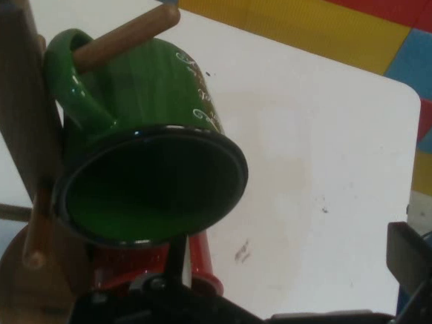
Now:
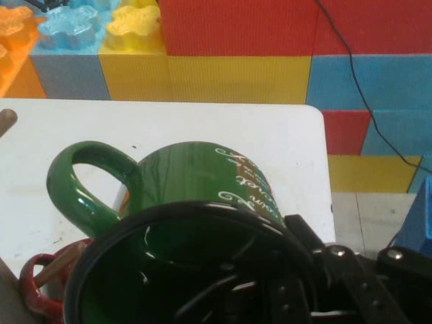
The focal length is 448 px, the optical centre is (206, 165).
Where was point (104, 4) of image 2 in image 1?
out of view
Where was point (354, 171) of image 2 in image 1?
hidden
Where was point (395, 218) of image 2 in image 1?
[421, 220]
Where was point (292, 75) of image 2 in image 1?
[381, 43]
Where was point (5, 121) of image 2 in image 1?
[166, 20]
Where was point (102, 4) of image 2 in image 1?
out of view
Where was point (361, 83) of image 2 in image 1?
out of view
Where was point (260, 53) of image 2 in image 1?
[358, 7]
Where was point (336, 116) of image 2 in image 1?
hidden
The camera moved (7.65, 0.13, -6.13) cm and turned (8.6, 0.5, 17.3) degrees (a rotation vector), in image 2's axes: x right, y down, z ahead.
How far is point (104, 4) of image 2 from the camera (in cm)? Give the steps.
Same point in image 1: out of view, so can't triangulate
Depth ≈ 106.0 cm
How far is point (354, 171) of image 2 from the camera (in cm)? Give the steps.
Same point in image 1: hidden, so can't triangulate
Depth ≈ 116.1 cm
